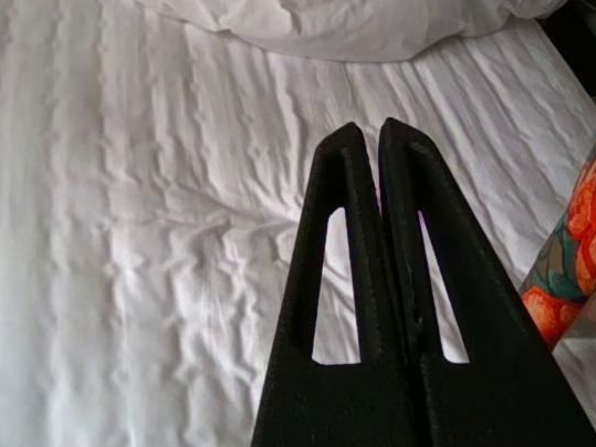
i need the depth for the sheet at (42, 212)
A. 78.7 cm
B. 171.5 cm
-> A
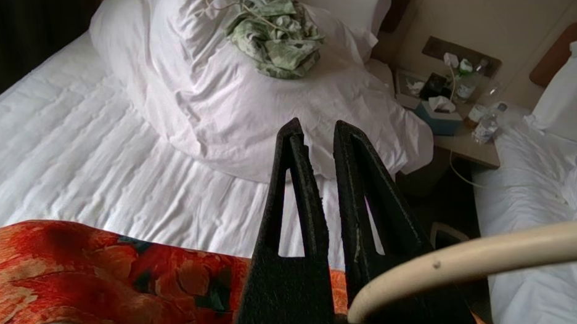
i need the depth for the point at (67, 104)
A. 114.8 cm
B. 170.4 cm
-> A
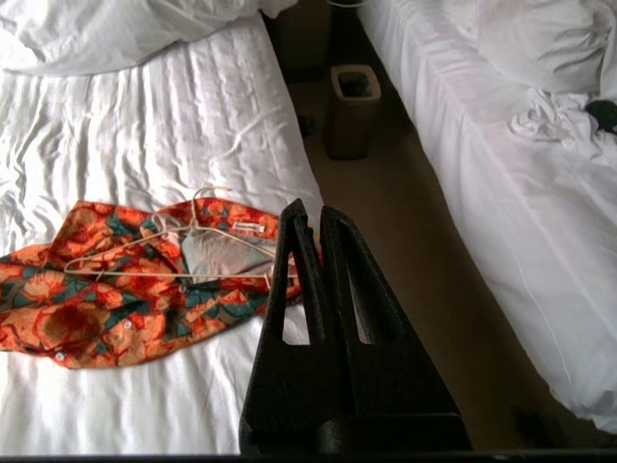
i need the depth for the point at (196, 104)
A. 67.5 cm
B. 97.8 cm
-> B
